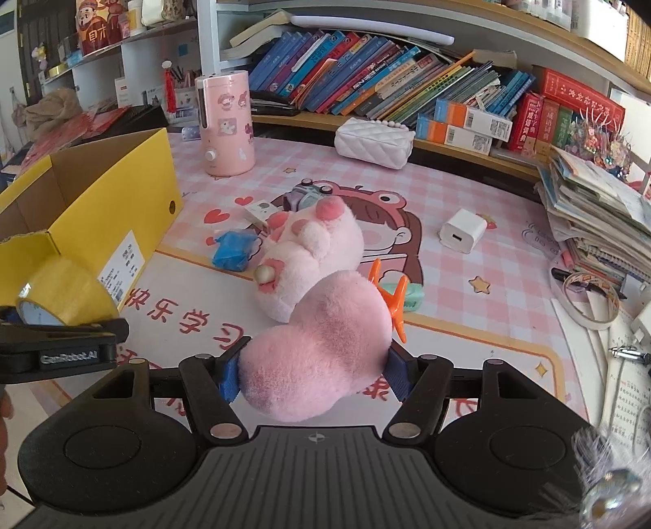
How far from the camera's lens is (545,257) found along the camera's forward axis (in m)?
0.319

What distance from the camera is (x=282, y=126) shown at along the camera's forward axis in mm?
594

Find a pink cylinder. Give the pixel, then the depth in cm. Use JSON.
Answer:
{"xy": [226, 126], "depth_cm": 39.4}

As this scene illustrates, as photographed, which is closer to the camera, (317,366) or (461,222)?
(317,366)

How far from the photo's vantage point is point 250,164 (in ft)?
1.505

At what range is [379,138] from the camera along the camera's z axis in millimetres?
438

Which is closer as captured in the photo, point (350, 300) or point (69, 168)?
point (350, 300)

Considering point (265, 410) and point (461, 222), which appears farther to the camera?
point (461, 222)

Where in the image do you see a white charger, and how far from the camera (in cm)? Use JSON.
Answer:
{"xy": [462, 236], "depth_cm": 31.5}

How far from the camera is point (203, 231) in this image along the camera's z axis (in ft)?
1.123

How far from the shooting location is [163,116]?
27.24 inches

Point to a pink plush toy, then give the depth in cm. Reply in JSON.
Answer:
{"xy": [325, 346], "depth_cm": 11.0}

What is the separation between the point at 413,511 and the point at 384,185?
1.436 feet

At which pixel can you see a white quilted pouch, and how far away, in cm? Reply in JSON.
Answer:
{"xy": [372, 142], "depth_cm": 44.1}

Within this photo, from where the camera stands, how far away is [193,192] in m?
0.412

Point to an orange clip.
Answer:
(387,296)

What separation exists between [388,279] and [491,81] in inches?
17.94

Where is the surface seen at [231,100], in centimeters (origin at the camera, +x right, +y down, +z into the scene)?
(-11.7, -24.1, 37.2)

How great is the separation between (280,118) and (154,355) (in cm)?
52.3

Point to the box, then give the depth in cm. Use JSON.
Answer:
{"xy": [101, 212], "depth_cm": 21.5}

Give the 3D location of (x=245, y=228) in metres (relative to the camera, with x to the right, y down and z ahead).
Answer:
(-0.073, -0.044, 0.319)

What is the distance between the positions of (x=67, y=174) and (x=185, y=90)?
587 millimetres

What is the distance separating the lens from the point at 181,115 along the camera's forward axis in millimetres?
721
